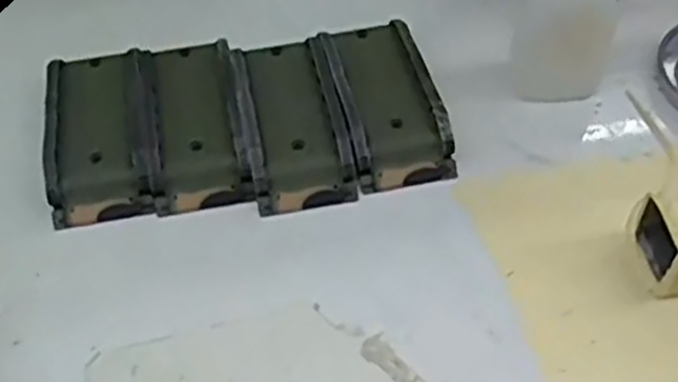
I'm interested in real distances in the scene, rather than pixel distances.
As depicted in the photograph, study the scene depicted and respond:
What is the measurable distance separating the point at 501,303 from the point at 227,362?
0.107 m

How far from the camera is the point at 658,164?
361mm

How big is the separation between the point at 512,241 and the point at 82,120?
0.648ft

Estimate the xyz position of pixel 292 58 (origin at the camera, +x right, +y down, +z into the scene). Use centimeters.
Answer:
(-2.2, -6.4, 39.7)

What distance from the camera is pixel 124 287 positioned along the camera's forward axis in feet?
1.084

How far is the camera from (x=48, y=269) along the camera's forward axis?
13.28 inches

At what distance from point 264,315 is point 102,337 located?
0.206ft

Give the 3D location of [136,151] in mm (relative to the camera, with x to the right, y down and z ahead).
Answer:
(-87, -17, 354)

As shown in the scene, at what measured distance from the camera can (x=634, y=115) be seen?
386 millimetres

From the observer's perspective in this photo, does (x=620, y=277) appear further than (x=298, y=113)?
No

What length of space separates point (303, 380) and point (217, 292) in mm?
52

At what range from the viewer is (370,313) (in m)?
0.321

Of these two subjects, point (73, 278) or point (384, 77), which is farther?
point (384, 77)

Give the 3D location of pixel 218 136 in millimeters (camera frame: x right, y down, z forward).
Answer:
(-53, -24, 363)

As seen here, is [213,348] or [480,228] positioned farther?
[480,228]

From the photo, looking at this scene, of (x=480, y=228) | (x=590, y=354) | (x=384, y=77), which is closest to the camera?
(x=590, y=354)

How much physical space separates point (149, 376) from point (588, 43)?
0.236 metres

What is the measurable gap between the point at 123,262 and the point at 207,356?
0.191 ft

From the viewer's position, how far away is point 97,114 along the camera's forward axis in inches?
14.79

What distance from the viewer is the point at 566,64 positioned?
384 mm

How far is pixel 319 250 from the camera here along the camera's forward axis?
33.9 centimetres

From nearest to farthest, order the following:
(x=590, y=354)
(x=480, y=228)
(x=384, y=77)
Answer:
(x=590, y=354)
(x=480, y=228)
(x=384, y=77)

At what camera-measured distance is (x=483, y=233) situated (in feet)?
1.133
